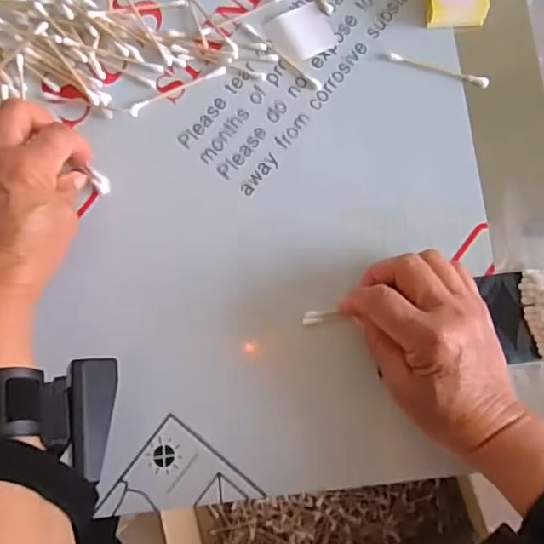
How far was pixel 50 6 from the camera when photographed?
1.384 feet

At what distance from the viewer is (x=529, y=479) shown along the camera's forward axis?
0.33 meters

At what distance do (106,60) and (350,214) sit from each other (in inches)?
8.25

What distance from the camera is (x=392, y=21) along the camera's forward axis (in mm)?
421

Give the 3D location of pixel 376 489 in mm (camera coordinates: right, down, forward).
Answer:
(136, 279, 797)

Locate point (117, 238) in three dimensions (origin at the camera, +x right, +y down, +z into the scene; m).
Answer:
(-0.110, -0.024, 0.427)

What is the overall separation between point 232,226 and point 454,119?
175 mm

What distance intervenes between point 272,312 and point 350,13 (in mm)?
226

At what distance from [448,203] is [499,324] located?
0.09 m

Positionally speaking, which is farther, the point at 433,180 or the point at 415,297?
the point at 433,180

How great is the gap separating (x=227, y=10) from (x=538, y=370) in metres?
0.33

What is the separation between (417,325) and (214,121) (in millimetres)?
203

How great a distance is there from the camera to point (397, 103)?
1.368 feet

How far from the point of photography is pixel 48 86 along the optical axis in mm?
430

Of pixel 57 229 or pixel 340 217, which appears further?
pixel 340 217

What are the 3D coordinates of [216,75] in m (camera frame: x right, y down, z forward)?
(-0.040, -0.144, 0.425)

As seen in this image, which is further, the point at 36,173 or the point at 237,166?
the point at 237,166

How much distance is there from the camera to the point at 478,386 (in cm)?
35.4

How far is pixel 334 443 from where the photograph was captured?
1.362ft

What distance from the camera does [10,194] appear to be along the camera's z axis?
0.35 m

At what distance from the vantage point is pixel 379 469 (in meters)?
0.40
